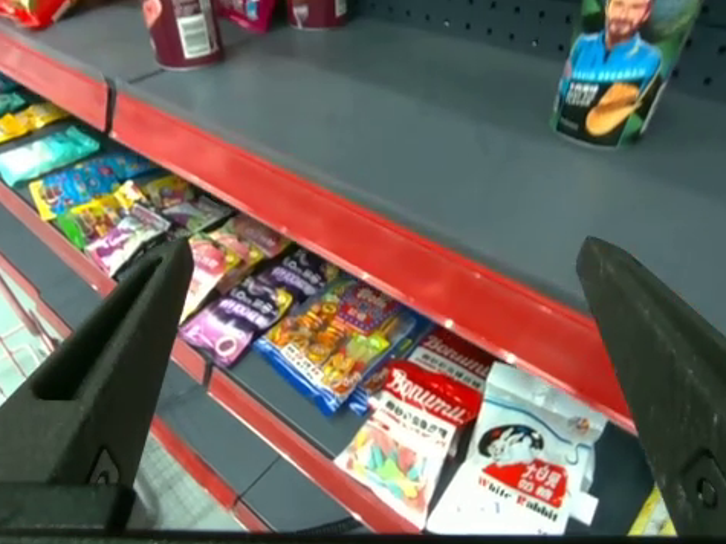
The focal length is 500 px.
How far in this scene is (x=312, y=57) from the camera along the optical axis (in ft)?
1.592

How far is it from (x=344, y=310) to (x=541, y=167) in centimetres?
45.3

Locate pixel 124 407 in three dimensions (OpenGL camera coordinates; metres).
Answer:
(-0.042, -0.024, -0.088)

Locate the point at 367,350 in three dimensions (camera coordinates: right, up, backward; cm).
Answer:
(0.4, -11.0, -70.1)

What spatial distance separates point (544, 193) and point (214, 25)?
1.072ft

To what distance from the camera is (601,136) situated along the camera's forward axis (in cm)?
35.1

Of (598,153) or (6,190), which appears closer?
(598,153)

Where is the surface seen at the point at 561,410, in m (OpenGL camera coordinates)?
(0.236, -0.166, -0.616)

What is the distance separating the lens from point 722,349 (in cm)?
8.9

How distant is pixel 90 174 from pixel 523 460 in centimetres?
97.3

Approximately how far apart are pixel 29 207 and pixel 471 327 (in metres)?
1.015

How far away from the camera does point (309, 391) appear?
662mm

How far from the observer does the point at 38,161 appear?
106.9 centimetres

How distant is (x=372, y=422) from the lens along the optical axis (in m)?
0.626

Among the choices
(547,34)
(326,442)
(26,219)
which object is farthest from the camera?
(26,219)

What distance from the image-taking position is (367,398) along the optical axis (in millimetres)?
668

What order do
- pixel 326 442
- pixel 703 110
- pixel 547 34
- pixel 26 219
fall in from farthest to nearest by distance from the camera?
pixel 26 219
pixel 326 442
pixel 547 34
pixel 703 110

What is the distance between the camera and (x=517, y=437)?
0.591 meters

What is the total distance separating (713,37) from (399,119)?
0.844 feet

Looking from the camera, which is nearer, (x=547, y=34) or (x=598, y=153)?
(x=598, y=153)

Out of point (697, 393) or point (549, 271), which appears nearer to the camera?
point (697, 393)

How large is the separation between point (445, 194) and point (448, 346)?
45.7 cm

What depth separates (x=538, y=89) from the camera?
0.439 meters
